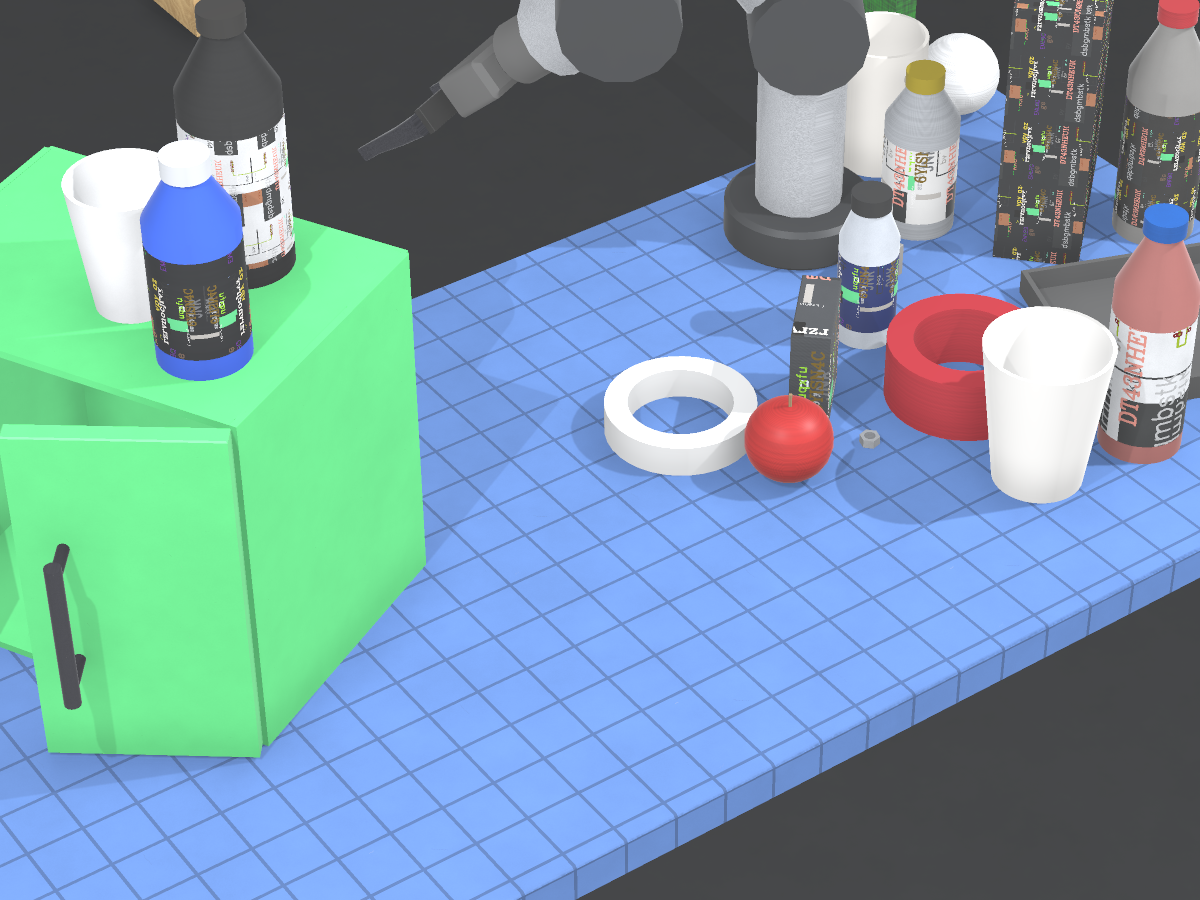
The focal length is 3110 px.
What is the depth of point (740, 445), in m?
2.20
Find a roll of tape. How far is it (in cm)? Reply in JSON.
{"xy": [930, 383], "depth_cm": 219.7}
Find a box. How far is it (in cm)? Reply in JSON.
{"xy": [1051, 127], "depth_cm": 231.8}
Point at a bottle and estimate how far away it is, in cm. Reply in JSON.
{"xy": [240, 133], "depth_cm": 186.1}
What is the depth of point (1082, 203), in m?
2.35
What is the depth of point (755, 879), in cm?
315.2
